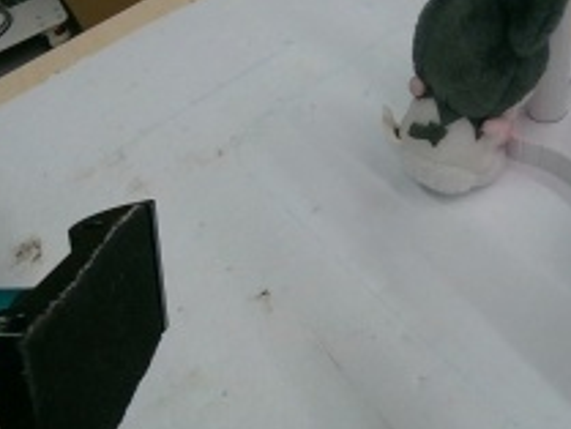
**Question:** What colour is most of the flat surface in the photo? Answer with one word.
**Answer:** White

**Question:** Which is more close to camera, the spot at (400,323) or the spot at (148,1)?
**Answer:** The spot at (400,323) is closest.

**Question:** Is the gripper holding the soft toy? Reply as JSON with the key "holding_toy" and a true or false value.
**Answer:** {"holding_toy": false}

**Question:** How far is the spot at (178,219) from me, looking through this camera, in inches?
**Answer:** Maybe 13.5 inches.

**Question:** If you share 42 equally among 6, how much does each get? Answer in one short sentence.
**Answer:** Each gets 7.

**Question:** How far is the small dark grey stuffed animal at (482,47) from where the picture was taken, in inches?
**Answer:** Estimated at 9.4 inches.

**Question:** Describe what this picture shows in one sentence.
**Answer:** A dark plush toy with a pale lower part sits on a marked tabletop, with part of a gripper reaching in from the lower left.

